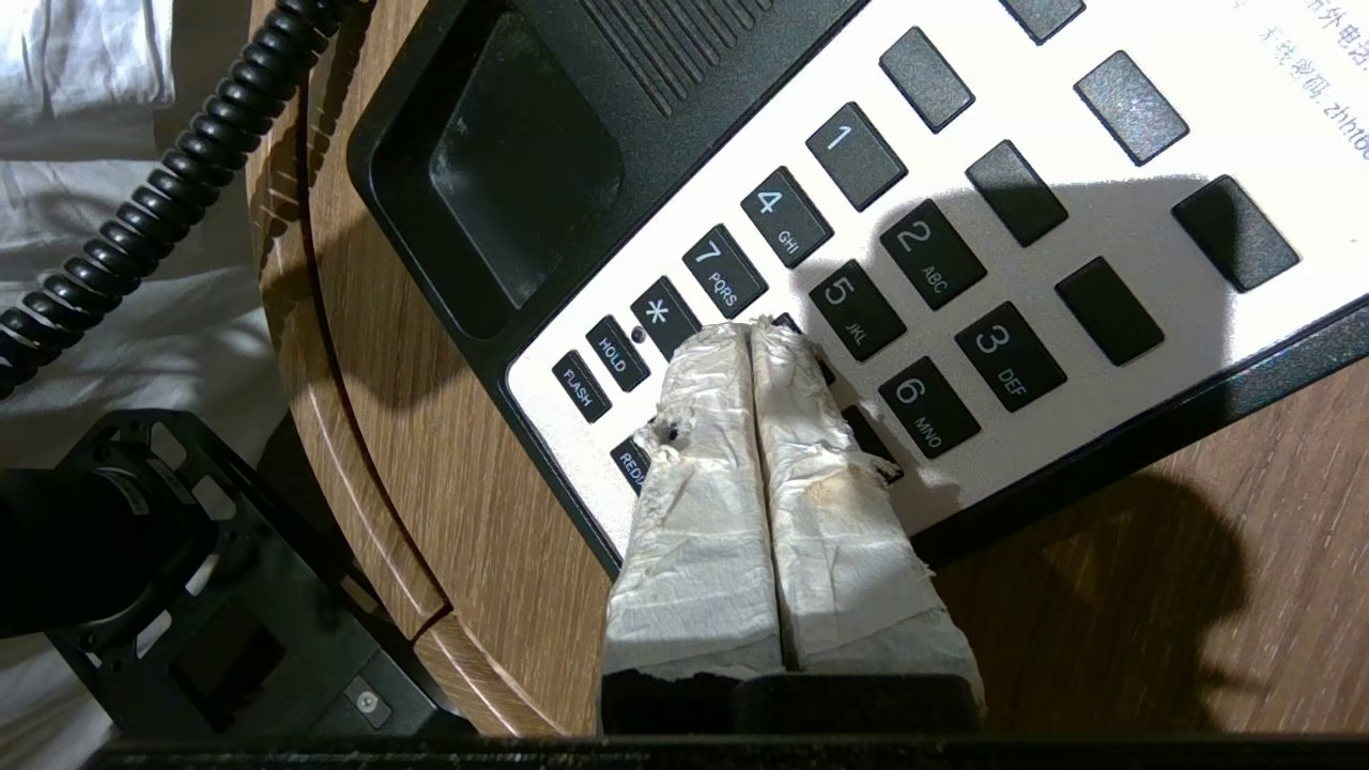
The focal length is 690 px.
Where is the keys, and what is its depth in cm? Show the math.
Position in the image: (856, 311)
Endpoints: (831, 276), (884, 347)
Size in the image = sqrt((884 - 831)**2 + (347 - 276)**2) = 89 px
Real size ~ 1.5 cm
Distance = focal length * real size / size in the image = 690 * 1.5 / 89 = 11.6 cm
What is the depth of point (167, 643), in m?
0.39
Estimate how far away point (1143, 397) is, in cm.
9.8
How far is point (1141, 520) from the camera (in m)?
0.14
